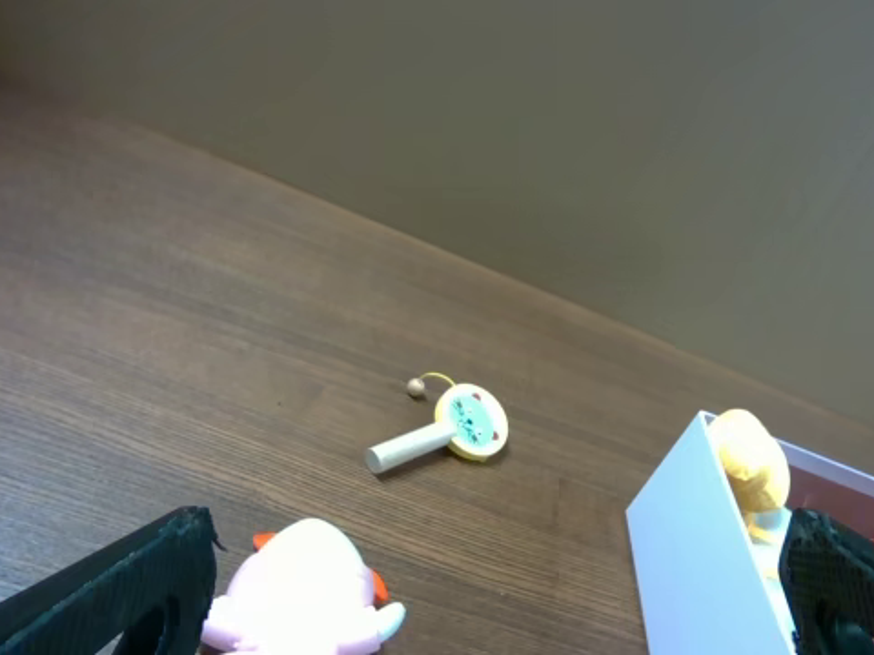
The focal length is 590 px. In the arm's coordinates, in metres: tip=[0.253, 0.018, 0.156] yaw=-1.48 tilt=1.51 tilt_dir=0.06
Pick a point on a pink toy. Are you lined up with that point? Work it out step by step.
Pink toy: pixel (292, 610)
Going straight down, the gripper lands: below the image
Gap right in the image ≈ -0.024 m
Gap up in the image ≈ 0.064 m
Image right, in the arm's axes = (cos(yaw), sin(yaw)) = (cos(-1.48), sin(-1.48)) = (0.091, -0.996)
Image up, in the arm's axes = (-sin(yaw), cos(yaw)) = (0.996, 0.091)
Move = gap right × image right + gap up × image up = -0.024 × (0.091, -0.996) + 0.064 × (0.996, 0.091) = (0.062, 0.030) m
Target = tip + move = (0.253, 0.018) + (0.062, 0.030) = (0.315, 0.048) m
Distance to move = √(0.062² + 0.030²) = 0.069 m
Lined up (within 0.02 m)? 0.069 ≥ 0.02, so no
